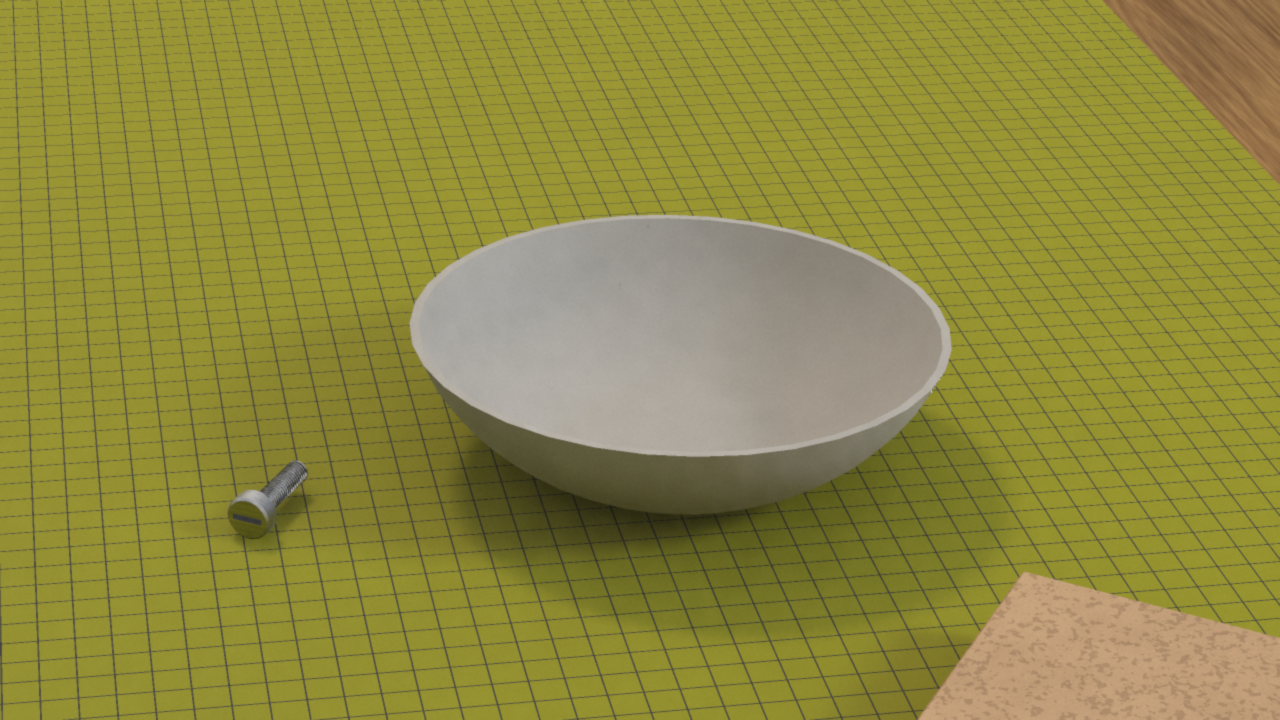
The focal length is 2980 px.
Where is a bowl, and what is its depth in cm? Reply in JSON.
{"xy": [679, 358], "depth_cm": 107.4}
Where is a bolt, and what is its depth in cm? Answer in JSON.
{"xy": [263, 503], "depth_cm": 96.2}
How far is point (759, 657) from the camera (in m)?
0.914
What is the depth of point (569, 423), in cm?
103.7
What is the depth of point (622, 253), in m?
1.084
